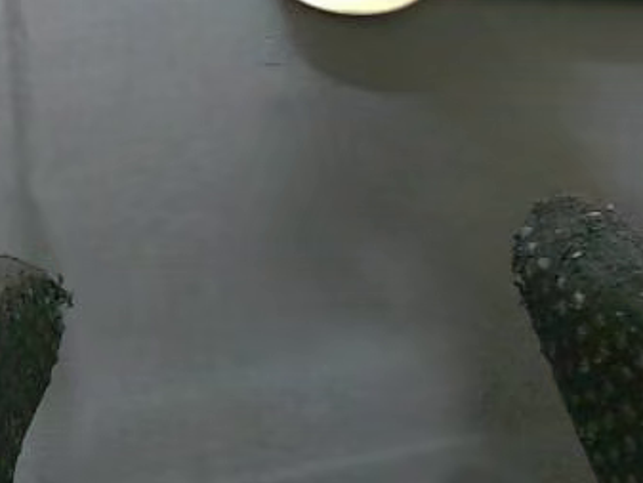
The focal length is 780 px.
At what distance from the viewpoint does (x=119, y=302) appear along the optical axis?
0.624 ft

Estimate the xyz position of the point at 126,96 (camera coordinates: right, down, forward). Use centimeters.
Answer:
(-6.1, -4.6, 23.8)

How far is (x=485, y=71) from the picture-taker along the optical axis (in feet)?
0.833

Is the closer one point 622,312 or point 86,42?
point 622,312

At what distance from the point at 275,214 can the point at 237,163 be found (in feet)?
0.073

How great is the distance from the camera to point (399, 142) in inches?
9.19

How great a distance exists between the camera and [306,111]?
0.239 meters

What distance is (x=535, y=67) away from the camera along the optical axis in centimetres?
25.6

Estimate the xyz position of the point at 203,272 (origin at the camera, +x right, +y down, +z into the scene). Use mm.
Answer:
(-31, 8, 198)

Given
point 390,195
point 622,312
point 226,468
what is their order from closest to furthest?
point 622,312, point 226,468, point 390,195

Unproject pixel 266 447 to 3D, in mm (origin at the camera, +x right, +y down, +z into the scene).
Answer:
(-12, 45, 171)

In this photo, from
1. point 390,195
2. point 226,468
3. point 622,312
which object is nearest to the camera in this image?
point 622,312

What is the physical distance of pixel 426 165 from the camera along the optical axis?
228mm

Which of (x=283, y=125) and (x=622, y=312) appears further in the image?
(x=283, y=125)

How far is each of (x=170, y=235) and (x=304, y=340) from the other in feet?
0.154

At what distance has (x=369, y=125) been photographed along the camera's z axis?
0.779ft

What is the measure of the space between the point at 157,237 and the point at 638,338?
0.480 feet

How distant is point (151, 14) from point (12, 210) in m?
0.094

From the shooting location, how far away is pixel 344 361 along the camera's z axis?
0.611 ft

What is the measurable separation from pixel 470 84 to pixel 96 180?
0.395 feet

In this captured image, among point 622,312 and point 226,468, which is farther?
point 226,468

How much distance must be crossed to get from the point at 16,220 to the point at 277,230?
0.072 m

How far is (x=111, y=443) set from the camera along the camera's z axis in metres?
0.167
